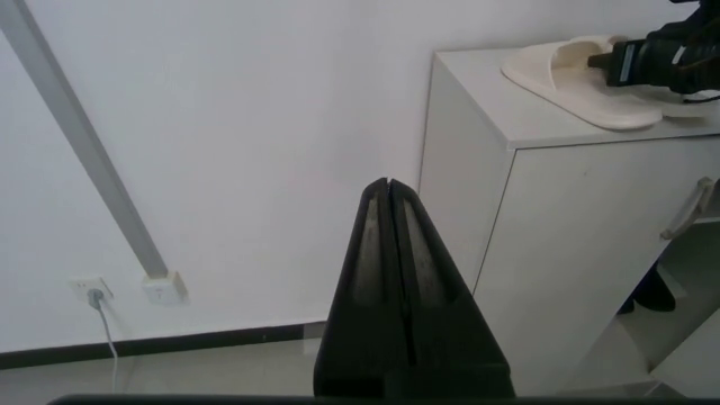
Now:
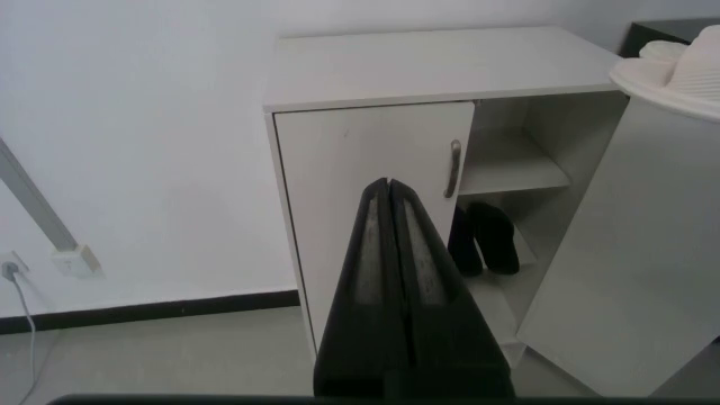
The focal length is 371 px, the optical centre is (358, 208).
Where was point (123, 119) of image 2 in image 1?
[242, 139]
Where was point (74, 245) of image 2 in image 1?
[166, 272]
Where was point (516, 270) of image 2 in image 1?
[674, 306]
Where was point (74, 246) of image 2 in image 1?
[166, 273]
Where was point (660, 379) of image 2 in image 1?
out of view
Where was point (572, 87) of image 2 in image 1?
out of view
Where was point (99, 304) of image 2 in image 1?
[180, 331]
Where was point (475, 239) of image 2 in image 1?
hidden
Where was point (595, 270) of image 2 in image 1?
out of view
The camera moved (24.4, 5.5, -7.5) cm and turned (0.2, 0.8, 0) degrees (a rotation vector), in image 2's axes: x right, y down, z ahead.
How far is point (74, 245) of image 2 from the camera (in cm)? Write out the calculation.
Same point in image 1: (166, 272)
Lens distortion: small
Without the rotation = (166, 272) rotated by (-0.2, -0.8, 0) degrees = (159, 274)
Disparity in x = 159 - 74 = 85 px
Pixels from centre = 159 - 358 = -199 px
Depth = (focal length · move right - pixels from centre · move ahead) / disparity = (371 · 24.4 - (-199) · (-7.5)) / 85 = (9052.4 - 1492.5) / 85 = 7559.9 / 85 = 88.9 cm
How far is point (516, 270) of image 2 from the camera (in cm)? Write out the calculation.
Same point in image 1: (674, 306)
Lens distortion: small
Without the rotation = (674, 306) rotated by (-0.2, -0.8, 0) degrees = (665, 306)
Disparity in x = 665 - 516 = 149 px
Pixels from centre = 665 - 358 = 307 px
Depth = (focal length · move right - pixels from centre · move ahead) / disparity = (371 · 24.4 - 307 · (-7.5)) / 149 = (9052.4 - (-2302.5)) / 149 = 11354.9 / 149 = 76.2 cm
